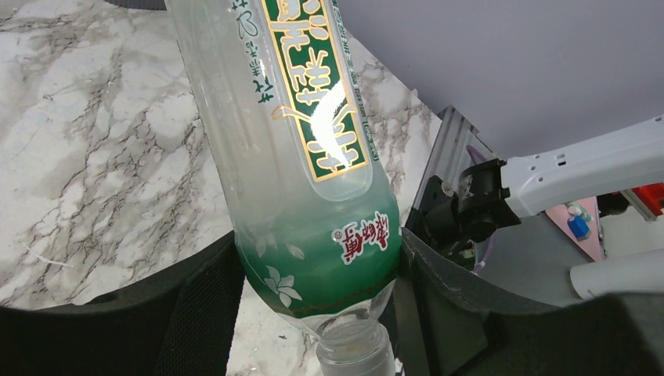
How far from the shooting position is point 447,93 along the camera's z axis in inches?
27.75

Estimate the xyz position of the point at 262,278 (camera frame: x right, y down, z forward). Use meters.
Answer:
(-0.023, 0.027, 0.108)

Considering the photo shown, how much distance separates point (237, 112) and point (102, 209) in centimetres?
28.0

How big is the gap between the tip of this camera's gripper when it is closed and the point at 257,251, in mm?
45

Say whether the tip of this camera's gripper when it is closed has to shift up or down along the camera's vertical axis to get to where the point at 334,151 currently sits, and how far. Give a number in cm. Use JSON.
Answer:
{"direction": "up", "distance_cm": 3.1}

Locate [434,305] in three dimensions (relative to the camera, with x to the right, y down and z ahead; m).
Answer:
(0.025, 0.029, 0.085)

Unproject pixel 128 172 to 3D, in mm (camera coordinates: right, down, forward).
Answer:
(-205, -19, 336)

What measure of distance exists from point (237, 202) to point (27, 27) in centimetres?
39.5

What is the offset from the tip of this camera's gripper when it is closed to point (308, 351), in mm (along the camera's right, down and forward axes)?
(-22, 152, 214)

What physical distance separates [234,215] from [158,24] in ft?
1.374

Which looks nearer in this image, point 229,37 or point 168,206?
point 229,37

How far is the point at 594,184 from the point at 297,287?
0.381 metres

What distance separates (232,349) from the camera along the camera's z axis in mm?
324

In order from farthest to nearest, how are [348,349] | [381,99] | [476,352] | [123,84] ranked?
[381,99]
[123,84]
[348,349]
[476,352]

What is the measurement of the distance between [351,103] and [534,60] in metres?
0.629

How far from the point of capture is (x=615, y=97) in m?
0.585

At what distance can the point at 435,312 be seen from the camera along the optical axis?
8.5cm

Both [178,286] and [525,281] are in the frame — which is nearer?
[178,286]

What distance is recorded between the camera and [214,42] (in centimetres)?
10.3

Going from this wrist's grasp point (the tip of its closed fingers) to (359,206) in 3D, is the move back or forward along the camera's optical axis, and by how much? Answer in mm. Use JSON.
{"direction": "back", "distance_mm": 42}

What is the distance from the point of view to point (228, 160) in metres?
0.109

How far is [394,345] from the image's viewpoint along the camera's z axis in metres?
0.423

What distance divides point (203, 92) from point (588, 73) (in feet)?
2.256

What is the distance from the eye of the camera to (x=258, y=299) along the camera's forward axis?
1.168 ft

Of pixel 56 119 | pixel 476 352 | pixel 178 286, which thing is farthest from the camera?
pixel 56 119

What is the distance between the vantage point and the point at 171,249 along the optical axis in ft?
1.079

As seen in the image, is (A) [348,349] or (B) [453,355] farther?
(A) [348,349]
